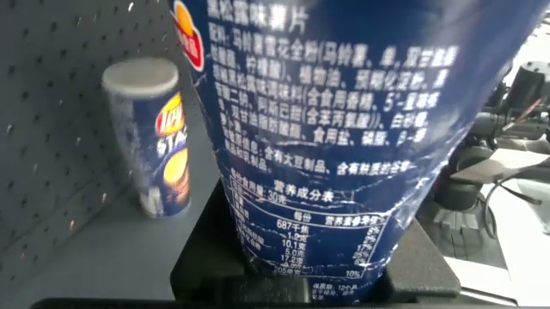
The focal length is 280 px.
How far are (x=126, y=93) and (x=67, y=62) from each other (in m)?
0.081

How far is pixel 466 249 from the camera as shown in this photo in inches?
20.43

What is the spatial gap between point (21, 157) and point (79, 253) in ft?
0.451

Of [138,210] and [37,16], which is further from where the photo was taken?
[138,210]

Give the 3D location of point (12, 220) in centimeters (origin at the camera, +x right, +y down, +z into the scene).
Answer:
(-26.1, 6.2, 27.6)

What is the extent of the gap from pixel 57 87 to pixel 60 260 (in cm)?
20.3

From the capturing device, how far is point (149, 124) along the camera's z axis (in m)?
0.271

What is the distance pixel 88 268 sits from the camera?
324 mm

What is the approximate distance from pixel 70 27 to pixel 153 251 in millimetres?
259

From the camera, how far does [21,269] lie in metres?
0.300

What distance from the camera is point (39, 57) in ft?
0.805

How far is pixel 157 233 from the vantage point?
1.214 ft

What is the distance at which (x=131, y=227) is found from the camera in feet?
1.218

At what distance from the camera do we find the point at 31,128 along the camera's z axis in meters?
0.262

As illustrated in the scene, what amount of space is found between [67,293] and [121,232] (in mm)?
84

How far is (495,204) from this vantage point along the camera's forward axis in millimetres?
615

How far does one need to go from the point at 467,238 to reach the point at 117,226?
61.0cm

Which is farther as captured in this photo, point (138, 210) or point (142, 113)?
point (138, 210)

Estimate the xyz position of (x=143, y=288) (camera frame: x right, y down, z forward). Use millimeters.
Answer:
(-148, 147, 312)

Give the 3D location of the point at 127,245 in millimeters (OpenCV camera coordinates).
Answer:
(-186, 111, 351)
